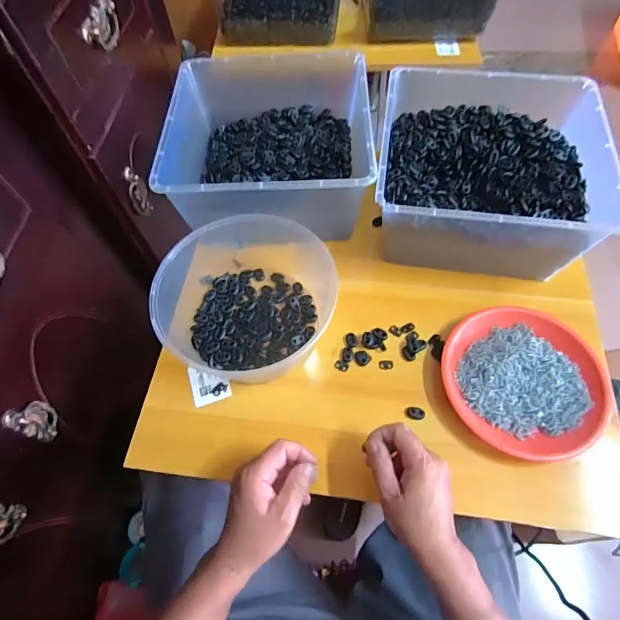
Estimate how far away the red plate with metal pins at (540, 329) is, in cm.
50.0
